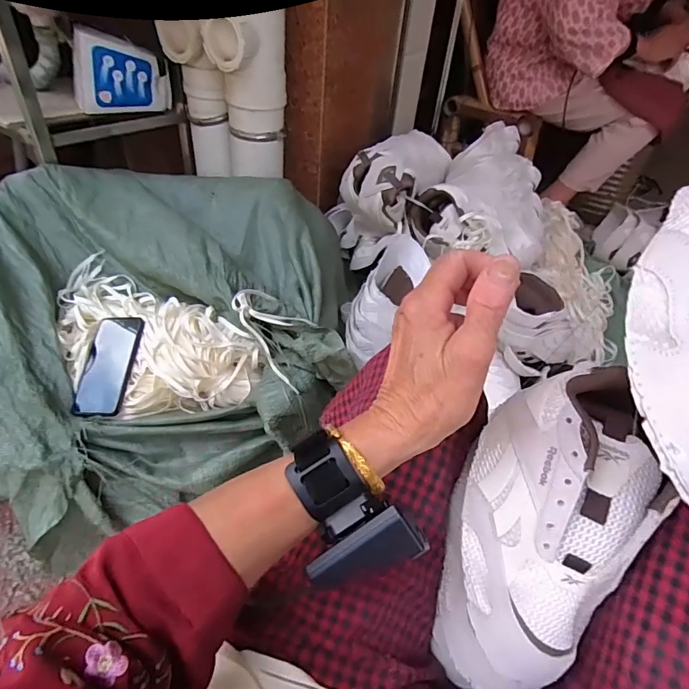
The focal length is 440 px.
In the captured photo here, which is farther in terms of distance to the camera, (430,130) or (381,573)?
(430,130)

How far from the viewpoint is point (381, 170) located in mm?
799

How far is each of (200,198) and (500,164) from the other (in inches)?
24.95

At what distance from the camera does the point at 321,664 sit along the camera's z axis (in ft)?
0.997

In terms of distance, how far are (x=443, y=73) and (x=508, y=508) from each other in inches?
52.81

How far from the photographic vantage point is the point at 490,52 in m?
1.187

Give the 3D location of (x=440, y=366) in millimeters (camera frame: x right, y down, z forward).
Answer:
(54, 12, 250)

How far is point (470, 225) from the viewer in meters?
0.819

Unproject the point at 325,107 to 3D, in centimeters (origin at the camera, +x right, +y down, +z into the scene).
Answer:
(-3.9, -48.1, 90.1)

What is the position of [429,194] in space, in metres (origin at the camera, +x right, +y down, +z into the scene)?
(0.160, -0.281, 0.833)

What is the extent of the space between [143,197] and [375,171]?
0.419 m

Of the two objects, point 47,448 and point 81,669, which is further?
point 47,448

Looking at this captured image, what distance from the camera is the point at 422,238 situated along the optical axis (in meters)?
0.875

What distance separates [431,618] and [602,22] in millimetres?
1202

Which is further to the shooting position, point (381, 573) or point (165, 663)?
point (381, 573)

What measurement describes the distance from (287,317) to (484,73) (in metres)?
1.020

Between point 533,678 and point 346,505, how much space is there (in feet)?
0.544

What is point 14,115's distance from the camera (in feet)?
2.753

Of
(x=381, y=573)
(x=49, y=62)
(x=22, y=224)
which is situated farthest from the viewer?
(x=49, y=62)

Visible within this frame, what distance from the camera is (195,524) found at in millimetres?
246

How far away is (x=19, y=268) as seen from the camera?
71.8 centimetres

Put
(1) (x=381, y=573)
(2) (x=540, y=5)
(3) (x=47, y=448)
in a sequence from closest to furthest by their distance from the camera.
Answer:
(1) (x=381, y=573) → (3) (x=47, y=448) → (2) (x=540, y=5)

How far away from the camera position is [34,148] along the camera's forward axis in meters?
0.798
